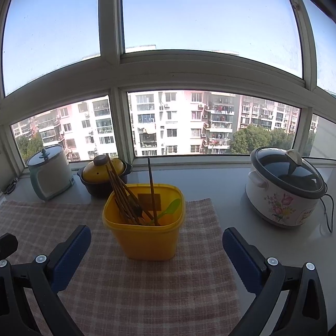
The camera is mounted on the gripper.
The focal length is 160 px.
(1) In terms of distance from the camera, does the surface at (x=252, y=274) exceed the spoon @ (x=170, y=208)? (Y/N)
Solution: N
(2) Say the depth of the chopsticks @ (x=123, y=197). Measure in inches.
Solution: about 12.1 in
(3) The chopsticks @ (x=123, y=197) and the spoon @ (x=170, y=208): distance (inches)?
Solution: about 3.9 in
(4) How far off is the surface at (x=246, y=162) from whoever took this picture (inches)?
Solution: about 26.5 in
